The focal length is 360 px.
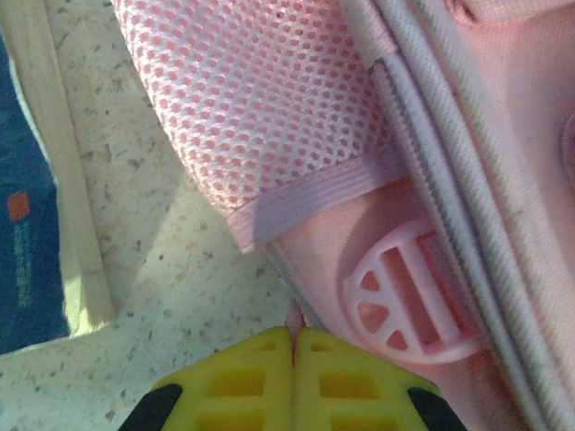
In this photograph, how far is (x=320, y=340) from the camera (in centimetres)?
8.1

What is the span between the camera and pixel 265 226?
0.277ft

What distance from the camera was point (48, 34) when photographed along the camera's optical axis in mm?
115

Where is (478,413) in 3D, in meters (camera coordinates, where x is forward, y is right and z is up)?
(0.084, 0.046, -0.047)

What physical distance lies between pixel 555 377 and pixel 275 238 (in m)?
0.064

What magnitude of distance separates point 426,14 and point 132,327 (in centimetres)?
11.5

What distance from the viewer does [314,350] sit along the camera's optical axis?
0.078 m

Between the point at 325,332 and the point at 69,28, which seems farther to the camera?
the point at 69,28

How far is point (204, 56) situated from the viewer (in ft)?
0.268

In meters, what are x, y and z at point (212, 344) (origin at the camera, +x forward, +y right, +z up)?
(0.114, -0.024, -0.041)

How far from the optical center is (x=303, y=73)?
0.282 ft

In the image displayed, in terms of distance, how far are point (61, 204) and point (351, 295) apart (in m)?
0.081

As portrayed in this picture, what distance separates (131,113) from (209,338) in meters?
0.078

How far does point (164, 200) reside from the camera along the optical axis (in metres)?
0.117

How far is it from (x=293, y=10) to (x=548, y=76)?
0.059m

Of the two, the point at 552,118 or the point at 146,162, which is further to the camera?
the point at 146,162

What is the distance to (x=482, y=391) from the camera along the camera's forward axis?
0.083m

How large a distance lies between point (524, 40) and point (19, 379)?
16.2 centimetres

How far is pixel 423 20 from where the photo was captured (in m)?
0.072

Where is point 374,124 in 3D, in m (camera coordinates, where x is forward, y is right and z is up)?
(0.085, 0.021, 0.022)
